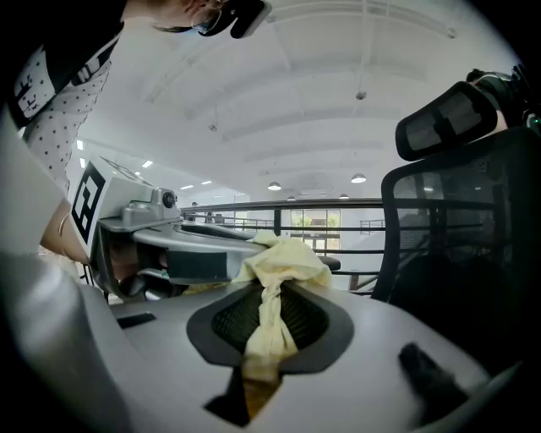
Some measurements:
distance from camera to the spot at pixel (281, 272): 0.1 meters.
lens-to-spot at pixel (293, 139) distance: 4.0 meters.
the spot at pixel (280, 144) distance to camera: 4.3 meters.
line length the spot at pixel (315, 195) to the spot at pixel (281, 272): 7.3 meters.
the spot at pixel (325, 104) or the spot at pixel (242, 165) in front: The spot at pixel (325, 104).
